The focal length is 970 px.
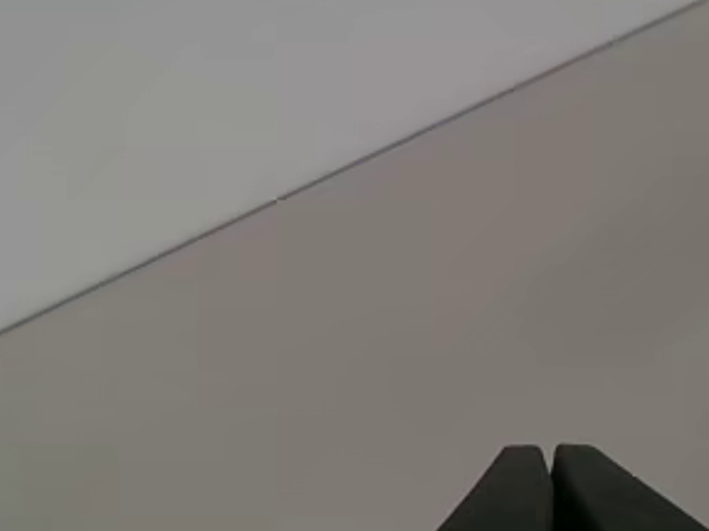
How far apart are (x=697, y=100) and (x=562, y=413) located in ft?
0.658

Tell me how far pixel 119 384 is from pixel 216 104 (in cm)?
14.8

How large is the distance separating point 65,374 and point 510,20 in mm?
294

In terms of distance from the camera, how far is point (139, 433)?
48.0 cm

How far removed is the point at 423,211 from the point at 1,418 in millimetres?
240

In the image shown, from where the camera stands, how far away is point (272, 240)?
523 millimetres

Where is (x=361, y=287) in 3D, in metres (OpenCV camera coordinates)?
(0.004, 0.012, 0.498)

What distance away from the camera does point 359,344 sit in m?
0.482

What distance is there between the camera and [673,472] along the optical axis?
41.7 cm

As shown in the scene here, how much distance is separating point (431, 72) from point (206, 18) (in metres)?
0.131

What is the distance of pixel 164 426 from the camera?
0.480 meters

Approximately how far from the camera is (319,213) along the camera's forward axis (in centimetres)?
52.6

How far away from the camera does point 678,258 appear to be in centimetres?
47.3

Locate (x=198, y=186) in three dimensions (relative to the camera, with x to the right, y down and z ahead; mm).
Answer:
(-79, -40, 509)

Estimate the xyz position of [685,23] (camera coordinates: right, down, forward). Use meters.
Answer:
(0.191, -0.140, 0.551)

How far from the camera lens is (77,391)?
49.9 cm

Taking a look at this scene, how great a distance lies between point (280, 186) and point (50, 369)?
15.3 cm

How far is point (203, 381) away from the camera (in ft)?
1.600
